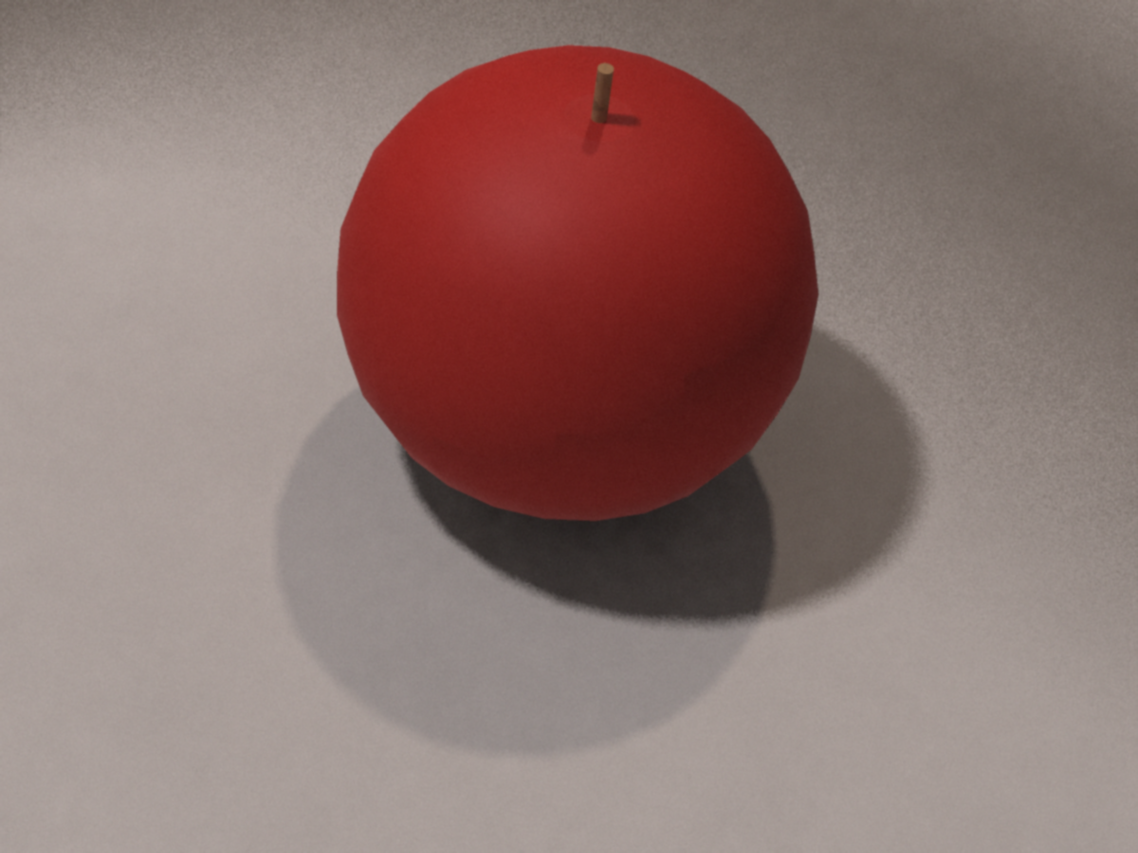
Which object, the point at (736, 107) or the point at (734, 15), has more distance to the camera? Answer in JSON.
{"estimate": "point at (734, 15)"}
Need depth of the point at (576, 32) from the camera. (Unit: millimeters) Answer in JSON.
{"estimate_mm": 827}
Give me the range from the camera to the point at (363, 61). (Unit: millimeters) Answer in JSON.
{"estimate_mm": 816}
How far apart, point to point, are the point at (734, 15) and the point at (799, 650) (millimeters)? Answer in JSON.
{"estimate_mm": 156}
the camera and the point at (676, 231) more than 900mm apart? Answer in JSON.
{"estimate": false}
